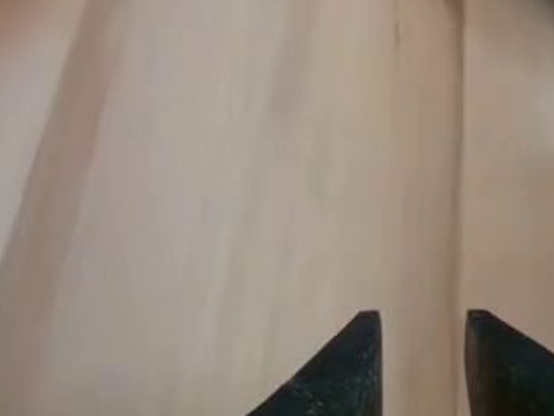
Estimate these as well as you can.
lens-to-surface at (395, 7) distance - 22.8 centimeters
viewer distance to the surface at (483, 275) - 19.6 centimeters
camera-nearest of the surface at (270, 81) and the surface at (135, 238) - the surface at (135, 238)
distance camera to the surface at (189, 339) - 16.4 centimeters
